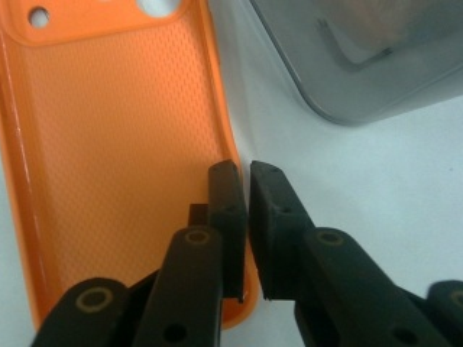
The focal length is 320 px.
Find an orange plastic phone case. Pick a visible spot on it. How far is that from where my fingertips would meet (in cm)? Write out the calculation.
Where the fingertips would meet: pixel (238, 191), depth: about 11.2 cm
Orange plastic phone case: pixel (115, 136), depth: about 11.2 cm
Ahead = object depth - fingertip depth = 11.2 - 11.2 = 0.0 cm
Right of the fingertips: about -4.4 cm
Down from the fingertips: about -1.9 cm
Distance = sqrt(ahead^2 + right^2 + down^2) = sqrt(0.0^2 + (-4.4)^2 + (-1.9)^2) = 4.8 cm
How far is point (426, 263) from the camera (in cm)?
11.6
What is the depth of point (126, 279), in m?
0.096
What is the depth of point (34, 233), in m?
0.110
